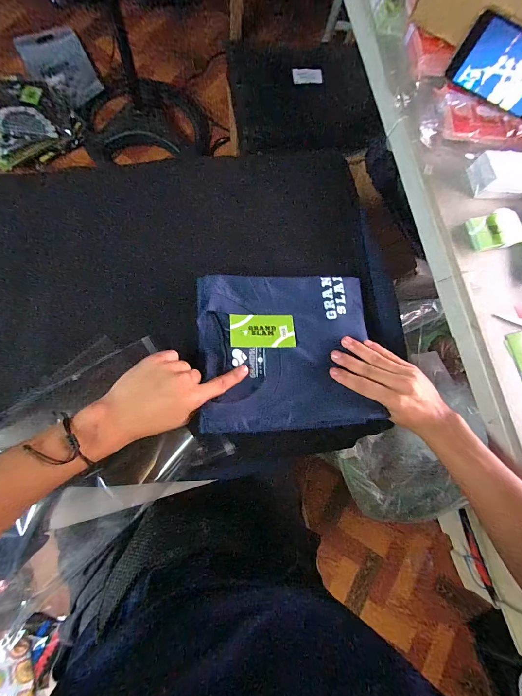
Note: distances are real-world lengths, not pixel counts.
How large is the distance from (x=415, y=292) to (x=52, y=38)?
5.826 ft

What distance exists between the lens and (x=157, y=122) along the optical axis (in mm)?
1223

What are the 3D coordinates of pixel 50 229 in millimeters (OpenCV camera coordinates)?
(-891, -497, 1271)

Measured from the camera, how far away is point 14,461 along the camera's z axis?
0.26 meters

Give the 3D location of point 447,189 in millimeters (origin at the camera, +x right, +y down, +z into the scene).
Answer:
(290, -244, 461)

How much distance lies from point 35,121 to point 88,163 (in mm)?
181

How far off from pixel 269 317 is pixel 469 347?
29.2cm

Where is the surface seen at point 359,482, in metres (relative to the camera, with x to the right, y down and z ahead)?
(0.190, 0.263, 0.552)

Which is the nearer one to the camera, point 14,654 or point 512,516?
point 512,516

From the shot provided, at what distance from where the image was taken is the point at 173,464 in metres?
0.38

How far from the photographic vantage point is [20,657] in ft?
2.60

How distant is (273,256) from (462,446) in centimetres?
88.7

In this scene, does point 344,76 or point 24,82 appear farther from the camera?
point 24,82

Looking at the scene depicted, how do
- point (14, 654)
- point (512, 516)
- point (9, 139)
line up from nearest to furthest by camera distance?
1. point (512, 516)
2. point (14, 654)
3. point (9, 139)

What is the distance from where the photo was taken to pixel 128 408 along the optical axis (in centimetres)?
30.6

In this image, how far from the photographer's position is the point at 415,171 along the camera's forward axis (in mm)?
468

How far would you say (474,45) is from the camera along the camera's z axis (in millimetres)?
437

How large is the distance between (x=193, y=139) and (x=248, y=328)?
1.18m

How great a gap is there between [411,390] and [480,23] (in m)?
0.52

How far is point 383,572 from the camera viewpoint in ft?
3.23

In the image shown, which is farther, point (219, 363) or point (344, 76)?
point (344, 76)

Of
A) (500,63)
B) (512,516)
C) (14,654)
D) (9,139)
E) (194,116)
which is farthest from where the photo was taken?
(194,116)

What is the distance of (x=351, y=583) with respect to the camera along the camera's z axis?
970mm
